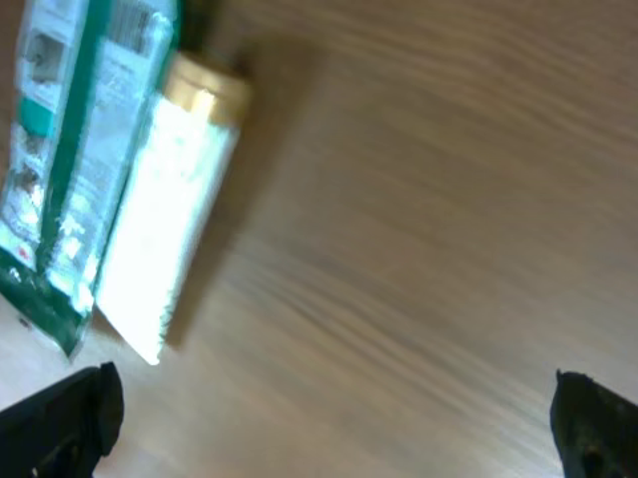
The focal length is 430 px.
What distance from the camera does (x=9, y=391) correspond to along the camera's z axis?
412mm

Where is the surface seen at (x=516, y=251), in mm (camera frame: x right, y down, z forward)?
(110, 7, 237)

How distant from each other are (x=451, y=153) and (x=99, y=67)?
24.4 centimetres

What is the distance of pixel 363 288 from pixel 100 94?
22.7 centimetres

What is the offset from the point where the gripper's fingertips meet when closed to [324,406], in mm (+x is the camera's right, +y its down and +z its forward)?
(3, 80, 198)

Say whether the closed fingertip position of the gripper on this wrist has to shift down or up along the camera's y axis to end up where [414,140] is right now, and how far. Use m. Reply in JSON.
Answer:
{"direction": "up", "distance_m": 0.092}

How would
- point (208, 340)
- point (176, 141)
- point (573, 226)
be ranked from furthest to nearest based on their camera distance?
point (208, 340) > point (176, 141) > point (573, 226)

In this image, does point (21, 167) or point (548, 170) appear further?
point (21, 167)

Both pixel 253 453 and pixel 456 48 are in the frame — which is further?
pixel 253 453

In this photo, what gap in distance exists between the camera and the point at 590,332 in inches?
9.02

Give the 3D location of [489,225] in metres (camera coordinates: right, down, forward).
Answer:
(0.096, -0.008, 0.240)

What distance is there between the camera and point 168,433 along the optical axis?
1.140ft

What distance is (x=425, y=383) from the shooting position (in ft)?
0.870

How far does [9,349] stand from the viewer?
403mm

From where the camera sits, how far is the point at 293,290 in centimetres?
28.9

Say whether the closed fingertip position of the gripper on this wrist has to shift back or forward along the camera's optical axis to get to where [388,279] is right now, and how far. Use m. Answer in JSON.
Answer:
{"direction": "forward", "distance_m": 0.170}

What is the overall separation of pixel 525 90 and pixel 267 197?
164mm

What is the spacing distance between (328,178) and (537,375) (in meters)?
0.167

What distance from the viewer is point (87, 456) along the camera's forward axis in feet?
0.289

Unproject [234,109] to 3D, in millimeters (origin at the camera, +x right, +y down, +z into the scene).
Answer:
(-49, -76, 254)

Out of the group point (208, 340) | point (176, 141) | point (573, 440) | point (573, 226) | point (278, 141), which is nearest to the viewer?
point (573, 440)

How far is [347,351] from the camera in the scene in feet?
0.922

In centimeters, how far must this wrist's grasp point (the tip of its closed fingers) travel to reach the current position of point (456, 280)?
17.5

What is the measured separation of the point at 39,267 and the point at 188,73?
223 millimetres

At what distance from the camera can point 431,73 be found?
24.0 centimetres

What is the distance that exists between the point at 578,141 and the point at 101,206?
309mm

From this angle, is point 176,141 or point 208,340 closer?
point 176,141
